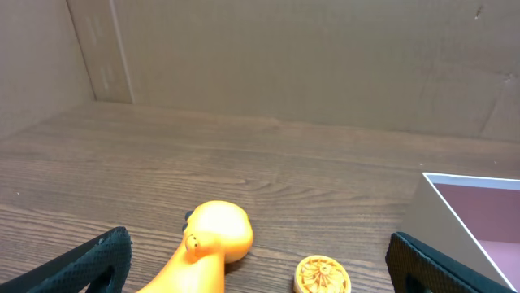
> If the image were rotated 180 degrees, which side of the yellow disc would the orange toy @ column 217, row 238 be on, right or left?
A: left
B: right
B: right
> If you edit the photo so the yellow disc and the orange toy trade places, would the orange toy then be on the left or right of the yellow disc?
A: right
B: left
A: right
